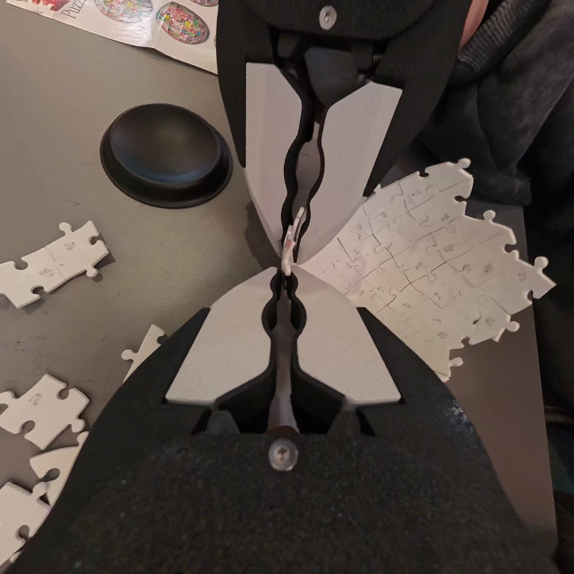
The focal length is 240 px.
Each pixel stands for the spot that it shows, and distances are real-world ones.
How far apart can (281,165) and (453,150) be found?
0.210m

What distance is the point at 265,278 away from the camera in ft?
0.371

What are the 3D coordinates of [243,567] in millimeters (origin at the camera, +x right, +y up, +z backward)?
(-7, -42, -36)

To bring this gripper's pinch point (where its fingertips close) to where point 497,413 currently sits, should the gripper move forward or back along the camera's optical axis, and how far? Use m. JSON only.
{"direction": "forward", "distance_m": 0.054}

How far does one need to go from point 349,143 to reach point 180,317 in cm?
13.6

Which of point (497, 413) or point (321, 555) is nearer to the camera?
point (321, 555)

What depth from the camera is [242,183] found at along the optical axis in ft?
0.642

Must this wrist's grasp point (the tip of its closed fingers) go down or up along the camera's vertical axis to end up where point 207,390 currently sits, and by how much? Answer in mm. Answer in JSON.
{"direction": "down", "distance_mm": 38}

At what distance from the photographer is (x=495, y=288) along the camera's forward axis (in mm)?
140

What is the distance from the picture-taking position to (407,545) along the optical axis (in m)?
0.038

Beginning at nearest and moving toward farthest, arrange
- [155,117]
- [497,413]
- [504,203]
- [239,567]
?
[239,567] → [155,117] → [497,413] → [504,203]

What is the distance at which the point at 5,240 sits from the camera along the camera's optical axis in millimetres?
142

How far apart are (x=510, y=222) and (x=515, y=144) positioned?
10.0 cm

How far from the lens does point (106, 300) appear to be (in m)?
0.147

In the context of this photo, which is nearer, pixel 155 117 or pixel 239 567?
pixel 239 567

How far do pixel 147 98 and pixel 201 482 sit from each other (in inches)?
10.19

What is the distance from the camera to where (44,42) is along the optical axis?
0.604 feet

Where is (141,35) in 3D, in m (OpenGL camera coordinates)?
(-0.126, 0.217, -0.208)

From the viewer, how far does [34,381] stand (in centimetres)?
12.8

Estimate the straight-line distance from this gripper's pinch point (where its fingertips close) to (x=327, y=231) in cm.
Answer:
3.4

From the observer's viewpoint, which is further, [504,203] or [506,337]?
[504,203]

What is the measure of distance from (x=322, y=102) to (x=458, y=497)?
15.8cm

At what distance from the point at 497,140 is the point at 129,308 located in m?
0.317

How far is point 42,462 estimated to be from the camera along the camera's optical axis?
0.388 feet

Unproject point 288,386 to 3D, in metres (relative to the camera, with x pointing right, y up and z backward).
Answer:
(0.001, -0.066, -0.161)

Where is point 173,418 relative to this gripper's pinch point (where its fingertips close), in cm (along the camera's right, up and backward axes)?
(-2.6, -4.2, 8.4)

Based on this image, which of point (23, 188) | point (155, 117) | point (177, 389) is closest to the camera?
point (177, 389)
